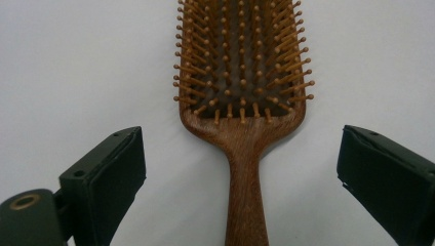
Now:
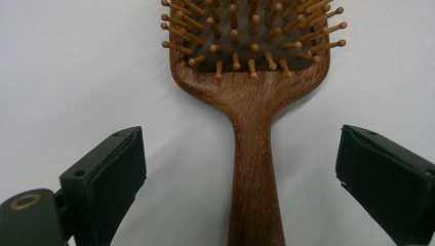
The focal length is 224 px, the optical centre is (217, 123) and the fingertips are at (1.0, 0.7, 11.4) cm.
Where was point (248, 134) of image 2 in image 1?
[240, 168]
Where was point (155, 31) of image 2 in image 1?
[168, 86]
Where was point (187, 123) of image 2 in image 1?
[192, 157]
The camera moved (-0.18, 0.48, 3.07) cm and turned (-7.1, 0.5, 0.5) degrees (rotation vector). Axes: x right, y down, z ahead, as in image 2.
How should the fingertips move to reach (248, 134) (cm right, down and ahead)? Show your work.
Same point in image 1: (240, 168)
Lens distortion: small
Corrected for the turn = (240, 168) rotated by (7.1, -0.5, -0.5) degrees = (238, 139)
Shift in x = 238 - 248 = -10 px
Pixels from centre = 238 - 217 = 21 px
Depth = (focal length * move right - pixels from centre * move ahead) / shift = (224 * (-0.18) - 21 * 3.07) / (-10) = (-40.32 - 64.47) / (-10) = -104.79 / (-10) = 10.5 cm
Right of the camera = (x - centre x) * depth / focal length = (248 - 217) * 10.5 / 224 = 1.5 cm
Down from the camera = (y - centre y) * depth / focal length = (134 - 123) * 10.5 / 224 = 0.5 cm
From the fingertips = (right, down, depth) - fingertips = (1.5, 0.5, 10.5) - (1.0, 0.7, 11.4) = (0.5, -0.2, -0.9) cm
Between the fingers? yes
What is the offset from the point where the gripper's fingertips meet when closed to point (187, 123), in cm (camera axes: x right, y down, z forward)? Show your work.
Same point in image 1: (192, 157)
Lens distortion: small
Corrected for the turn = (192, 157) rotated by (7.1, -0.5, -0.5) degrees = (190, 129)
Shift in y = 129 - 123 = 6 px, too small to triangulate
Depth: about 12.2 cm
Right of the camera = (x - centre x) * depth / focal length = (187 - 217) * 12.2 / 224 = -1.6 cm
Down from the camera = (y - centre y) * depth / focal length = (123 - 123) * 12.2 / 224 = 0.0 cm
From the fingertips = (right, down, depth) - fingertips = (-1.6, 0.0, 12.2) - (1.0, 0.7, 11.4) = (-2.6, -0.7, 0.8) cm
Between the fingers? maybe
